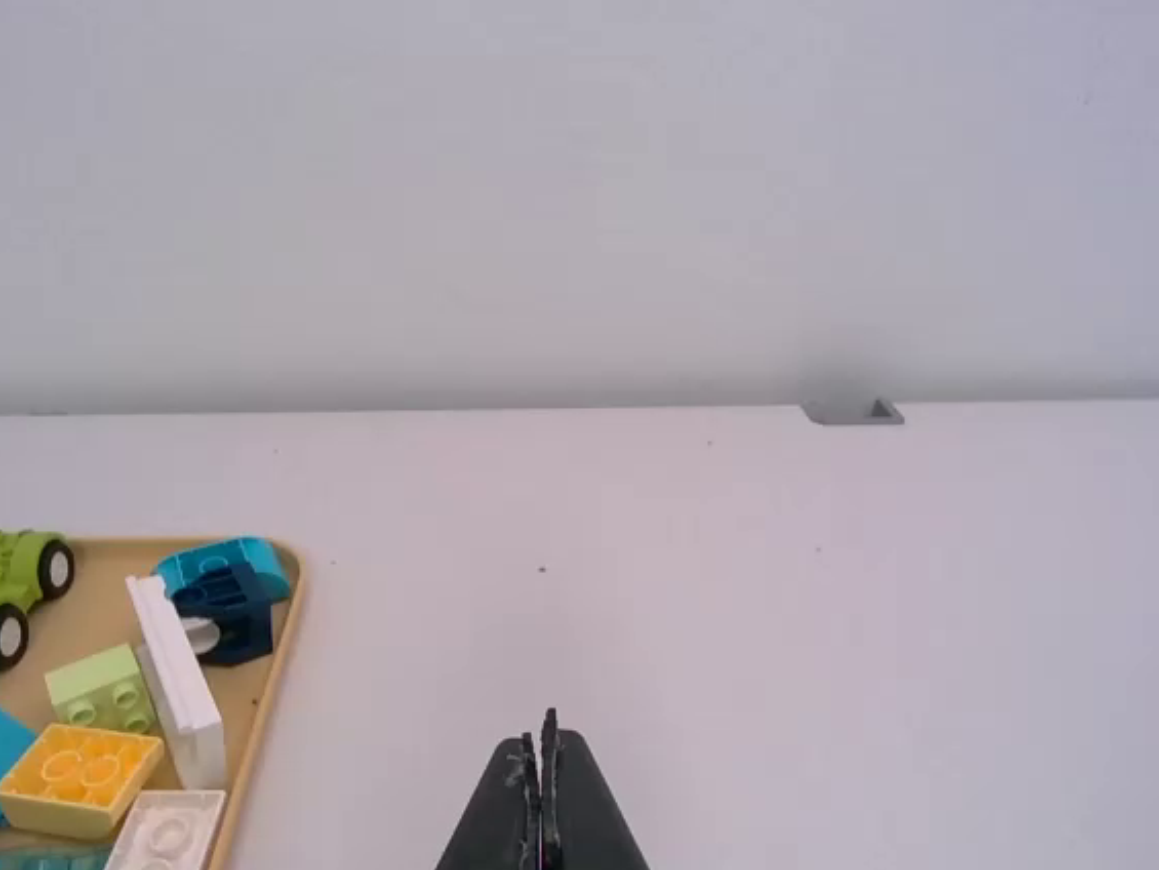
How wide does the yellow-orange block at <76, 780> measure in centimeters?
4.8

Estimate how far from the lens the yellow-orange block at <76, 780> is. Measure in centimeters.
28.1

